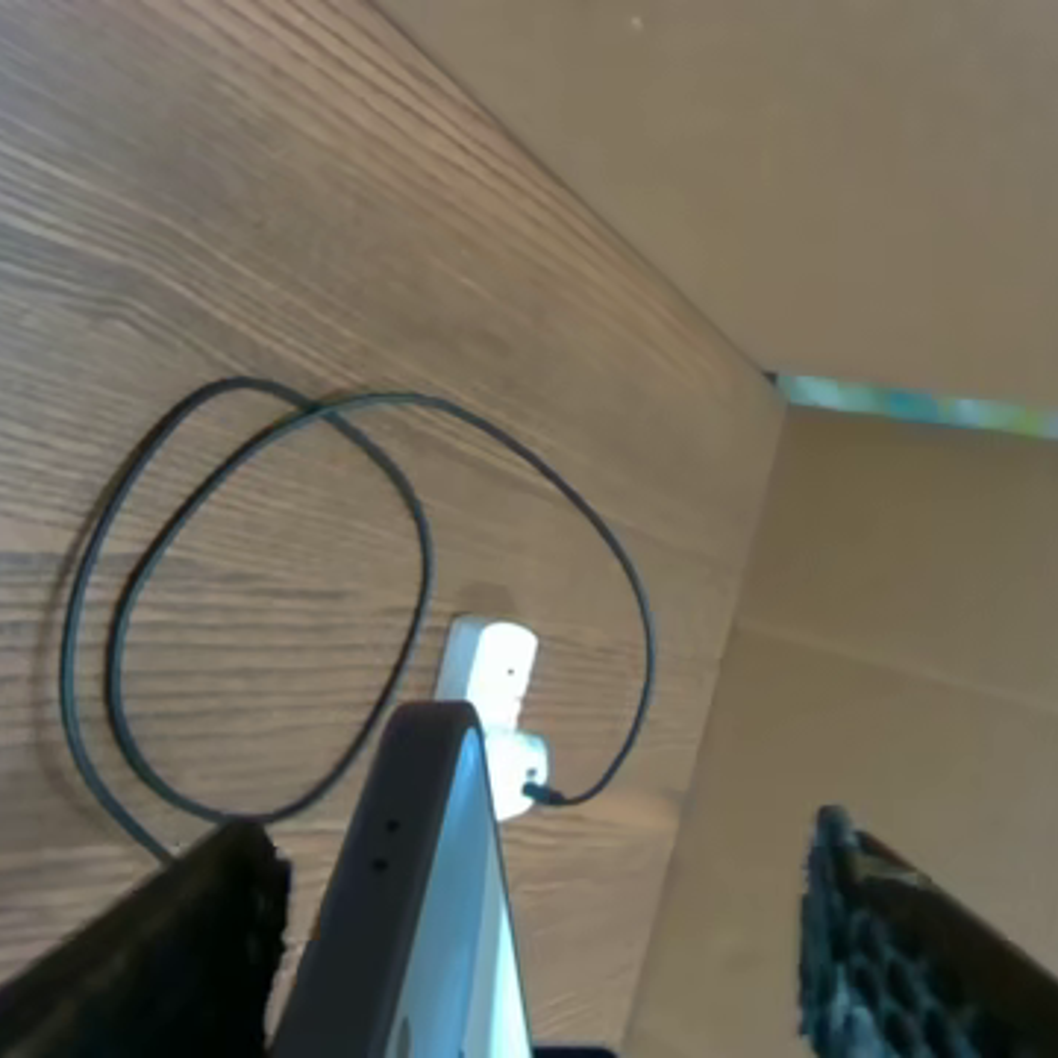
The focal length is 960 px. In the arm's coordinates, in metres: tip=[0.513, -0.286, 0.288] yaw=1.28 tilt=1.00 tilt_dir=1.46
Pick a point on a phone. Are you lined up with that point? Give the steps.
Phone: pixel (433, 880)
Spot straight below the gripper: (492, 843)
Gap right in the image ≈ -0.014 m
Gap up in the image ≈ 0.006 m (measured parallel to the ground, though from here the point appears below the landing spot)
Image right, in the arm's axes = (cos(yaw), sin(yaw)) = (cos(1.28), sin(1.28)) = (0.287, 0.958)
Image up, in the arm's axes = (-sin(yaw), cos(yaw)) = (-0.958, 0.287)
Move = gap right × image right + gap up × image up = -0.014 × (0.287, 0.958) + 0.006 × (-0.958, 0.287) = (-0.010, -0.012) m
Goal = tip + move = (0.513, -0.286) + (-0.010, -0.012) = (0.503, -0.298) m
Length of the move = √((-0.010)² + (-0.012)²) = 0.016 m
Lined up (within 0.02 m)? 0.016 < 0.02, so yes
